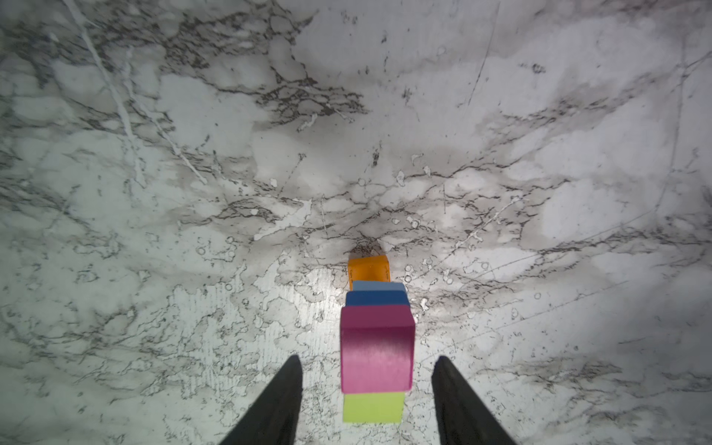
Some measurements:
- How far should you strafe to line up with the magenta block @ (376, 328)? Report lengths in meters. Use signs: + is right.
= +0.005
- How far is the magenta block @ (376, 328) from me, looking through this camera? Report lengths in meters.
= 0.097
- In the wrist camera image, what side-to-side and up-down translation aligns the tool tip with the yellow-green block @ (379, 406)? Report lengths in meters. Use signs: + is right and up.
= +0.007, -0.043
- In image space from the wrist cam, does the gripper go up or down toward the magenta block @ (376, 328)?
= up
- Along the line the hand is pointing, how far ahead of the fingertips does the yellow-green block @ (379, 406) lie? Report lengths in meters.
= 0.013
